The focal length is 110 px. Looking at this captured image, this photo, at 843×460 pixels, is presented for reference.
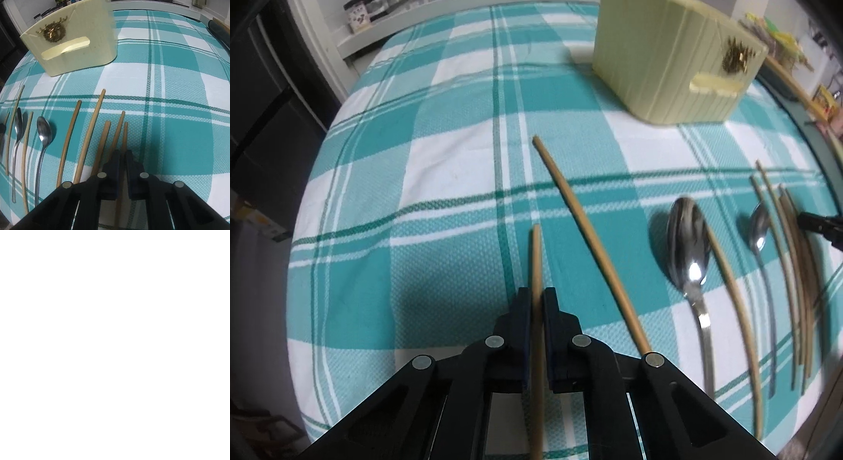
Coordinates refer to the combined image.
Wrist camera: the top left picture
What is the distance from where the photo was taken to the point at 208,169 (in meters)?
0.093

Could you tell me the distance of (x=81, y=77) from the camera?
193 mm

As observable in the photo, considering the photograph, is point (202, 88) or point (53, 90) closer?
point (202, 88)

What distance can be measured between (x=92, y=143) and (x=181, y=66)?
197 mm

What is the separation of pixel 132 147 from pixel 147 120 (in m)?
0.038

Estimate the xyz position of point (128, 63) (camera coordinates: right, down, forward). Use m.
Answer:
(0.023, -0.093, 0.188)

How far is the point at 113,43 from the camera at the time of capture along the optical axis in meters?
0.173

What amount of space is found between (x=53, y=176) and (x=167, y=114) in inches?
7.03

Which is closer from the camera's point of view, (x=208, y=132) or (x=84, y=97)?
(x=208, y=132)

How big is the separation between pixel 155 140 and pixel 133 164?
52mm

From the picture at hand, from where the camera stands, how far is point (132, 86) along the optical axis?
0.536ft

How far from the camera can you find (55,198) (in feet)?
0.152

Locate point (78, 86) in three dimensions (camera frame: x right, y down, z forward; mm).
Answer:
(-62, -50, 184)

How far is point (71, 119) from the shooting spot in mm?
155

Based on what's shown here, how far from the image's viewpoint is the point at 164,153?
11.6 centimetres

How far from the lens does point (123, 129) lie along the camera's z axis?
0.138 metres

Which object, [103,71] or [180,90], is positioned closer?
[180,90]

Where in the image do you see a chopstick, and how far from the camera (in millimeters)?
(124, 135), 135 millimeters
